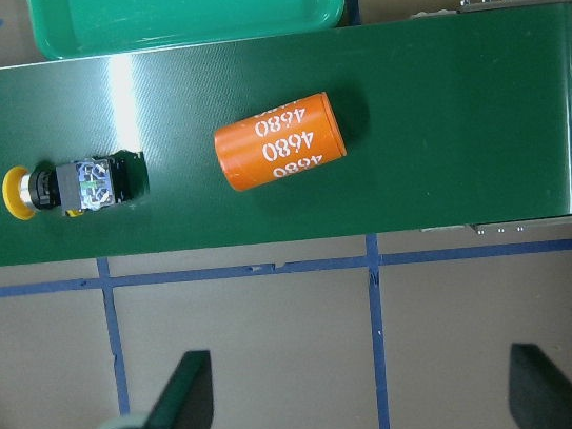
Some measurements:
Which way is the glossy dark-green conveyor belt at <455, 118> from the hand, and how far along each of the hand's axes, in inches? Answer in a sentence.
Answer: The fingertips will meet the glossy dark-green conveyor belt at <455, 118> after a gripper-frame move of 3.2 in to the right, 3.2 in up and 7.7 in forward.
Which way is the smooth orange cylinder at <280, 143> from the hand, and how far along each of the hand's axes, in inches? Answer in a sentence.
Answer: The fingertips will meet the smooth orange cylinder at <280, 143> after a gripper-frame move of 1.5 in to the left, 2.5 in up and 6.5 in forward.
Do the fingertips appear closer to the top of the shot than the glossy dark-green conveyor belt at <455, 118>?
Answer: No.
